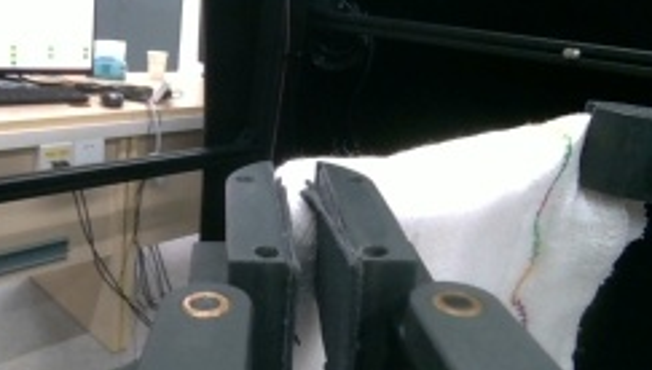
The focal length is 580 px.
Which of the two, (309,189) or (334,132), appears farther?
(334,132)

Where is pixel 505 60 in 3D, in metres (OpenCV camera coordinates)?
(0.338, -0.241, 1.183)

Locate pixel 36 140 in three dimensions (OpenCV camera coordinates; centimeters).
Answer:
(-67.0, -10.3, 126.2)

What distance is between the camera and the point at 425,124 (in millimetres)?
1332

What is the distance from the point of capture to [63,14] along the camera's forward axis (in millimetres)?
1564

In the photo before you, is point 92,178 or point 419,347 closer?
point 419,347

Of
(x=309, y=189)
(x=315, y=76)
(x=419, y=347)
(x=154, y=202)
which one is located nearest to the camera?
(x=419, y=347)

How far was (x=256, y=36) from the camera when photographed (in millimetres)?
1356

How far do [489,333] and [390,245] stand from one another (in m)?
0.021

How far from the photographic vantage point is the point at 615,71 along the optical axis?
1.022m

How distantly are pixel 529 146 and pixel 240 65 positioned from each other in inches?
48.79

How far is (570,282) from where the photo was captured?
0.193m

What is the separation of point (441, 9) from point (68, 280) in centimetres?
137.9

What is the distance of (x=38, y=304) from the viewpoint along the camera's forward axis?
1837mm

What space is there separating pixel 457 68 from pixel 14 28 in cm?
115.5

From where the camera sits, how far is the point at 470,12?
3.930 feet

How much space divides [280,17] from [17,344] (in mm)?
1232

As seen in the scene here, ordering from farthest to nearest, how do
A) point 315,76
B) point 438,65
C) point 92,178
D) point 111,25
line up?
point 111,25 > point 315,76 > point 438,65 > point 92,178

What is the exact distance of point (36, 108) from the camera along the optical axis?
138.2 centimetres

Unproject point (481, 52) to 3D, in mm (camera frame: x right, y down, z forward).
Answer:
(287, -252, 1156)

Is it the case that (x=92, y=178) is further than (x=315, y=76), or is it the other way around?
(x=315, y=76)

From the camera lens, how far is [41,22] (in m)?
1.529

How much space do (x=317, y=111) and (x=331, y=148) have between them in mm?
100
